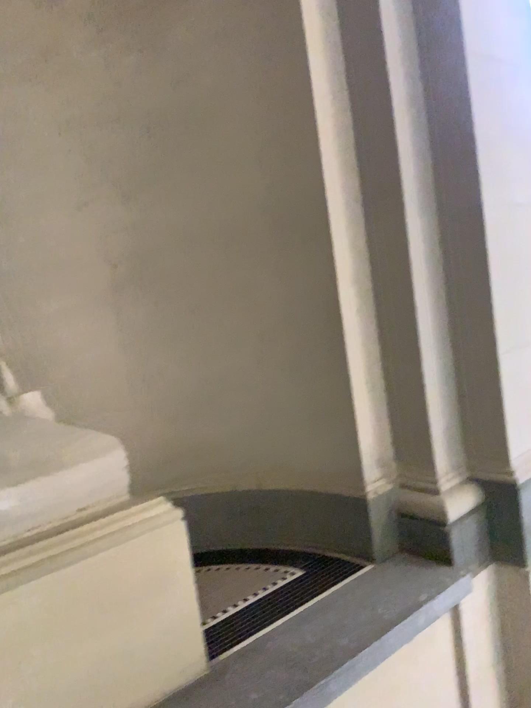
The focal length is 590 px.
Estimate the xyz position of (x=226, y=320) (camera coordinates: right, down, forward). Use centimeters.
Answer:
(-16, -12, 235)

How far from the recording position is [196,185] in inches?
90.9

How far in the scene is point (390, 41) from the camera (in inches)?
78.9

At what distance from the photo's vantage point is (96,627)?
1431 mm

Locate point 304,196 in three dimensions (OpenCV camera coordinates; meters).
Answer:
(0.13, -0.55, 2.10)

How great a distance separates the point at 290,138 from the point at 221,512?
1.47 metres

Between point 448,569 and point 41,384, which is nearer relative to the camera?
point 448,569

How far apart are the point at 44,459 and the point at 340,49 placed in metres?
1.68

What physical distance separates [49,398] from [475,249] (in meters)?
1.69

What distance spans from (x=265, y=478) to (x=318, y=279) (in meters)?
0.83

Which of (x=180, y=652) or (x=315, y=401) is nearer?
(x=180, y=652)

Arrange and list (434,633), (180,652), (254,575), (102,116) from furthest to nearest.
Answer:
(102,116) → (254,575) → (434,633) → (180,652)

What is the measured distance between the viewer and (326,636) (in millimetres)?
1707

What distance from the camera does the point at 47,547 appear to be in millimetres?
1396

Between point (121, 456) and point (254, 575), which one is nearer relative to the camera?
point (121, 456)

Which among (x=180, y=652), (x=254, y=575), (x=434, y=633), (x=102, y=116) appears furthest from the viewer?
(x=102, y=116)

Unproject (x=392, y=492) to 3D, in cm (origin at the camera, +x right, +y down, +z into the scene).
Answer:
(47, 52, 219)

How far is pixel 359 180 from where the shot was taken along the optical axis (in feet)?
7.01

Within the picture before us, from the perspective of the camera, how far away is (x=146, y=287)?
7.82ft

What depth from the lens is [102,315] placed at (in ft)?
7.78

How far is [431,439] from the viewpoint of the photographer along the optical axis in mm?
2098

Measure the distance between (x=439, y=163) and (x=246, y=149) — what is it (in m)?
0.70

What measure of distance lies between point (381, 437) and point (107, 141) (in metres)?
1.56
